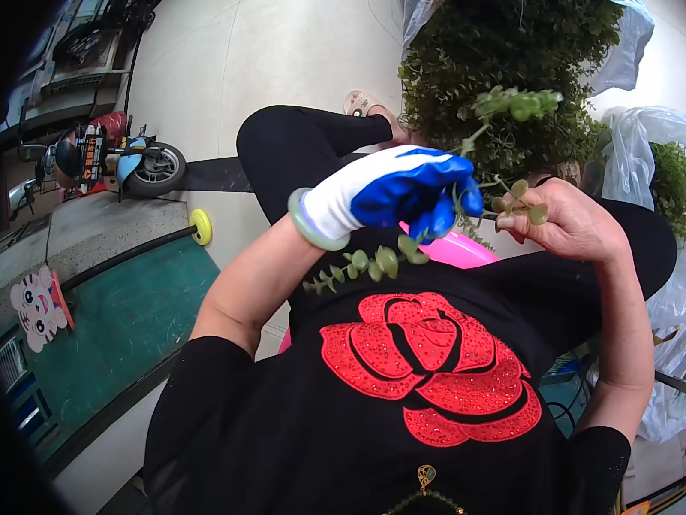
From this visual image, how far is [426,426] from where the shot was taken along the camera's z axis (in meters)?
0.150

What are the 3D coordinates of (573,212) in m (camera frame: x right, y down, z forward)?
(0.176, -0.035, 0.144)

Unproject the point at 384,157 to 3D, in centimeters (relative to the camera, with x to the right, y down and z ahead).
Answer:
(3.3, -8.2, 20.3)

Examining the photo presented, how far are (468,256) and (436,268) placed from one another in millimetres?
139

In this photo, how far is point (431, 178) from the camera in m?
0.184

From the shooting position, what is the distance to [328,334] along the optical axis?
8.28 inches

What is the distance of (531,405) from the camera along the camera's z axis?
143 mm

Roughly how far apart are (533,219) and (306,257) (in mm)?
213

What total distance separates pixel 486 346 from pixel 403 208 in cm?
15.3

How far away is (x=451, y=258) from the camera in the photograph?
42.1cm

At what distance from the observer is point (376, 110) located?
599 mm

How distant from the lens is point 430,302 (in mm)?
259

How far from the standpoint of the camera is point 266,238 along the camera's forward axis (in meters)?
0.254

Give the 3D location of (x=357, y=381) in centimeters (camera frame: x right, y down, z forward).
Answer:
(0.8, 8.7, 17.2)

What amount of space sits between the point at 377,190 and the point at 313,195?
0.063 metres

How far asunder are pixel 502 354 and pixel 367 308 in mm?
146

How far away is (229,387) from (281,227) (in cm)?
178.0

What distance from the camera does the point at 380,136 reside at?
546 millimetres
